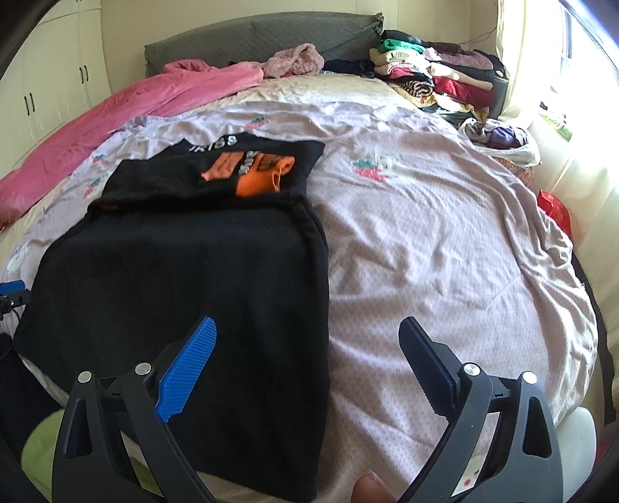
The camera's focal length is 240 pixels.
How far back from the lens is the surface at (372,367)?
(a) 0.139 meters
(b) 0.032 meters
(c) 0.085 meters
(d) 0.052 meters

a

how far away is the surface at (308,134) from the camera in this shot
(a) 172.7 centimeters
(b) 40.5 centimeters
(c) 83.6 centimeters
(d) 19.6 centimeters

b

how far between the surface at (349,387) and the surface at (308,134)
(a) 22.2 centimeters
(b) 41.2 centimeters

b

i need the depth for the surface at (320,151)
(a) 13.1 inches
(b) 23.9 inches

a

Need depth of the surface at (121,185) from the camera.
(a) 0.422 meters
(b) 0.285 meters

b

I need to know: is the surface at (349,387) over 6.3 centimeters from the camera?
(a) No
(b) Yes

b

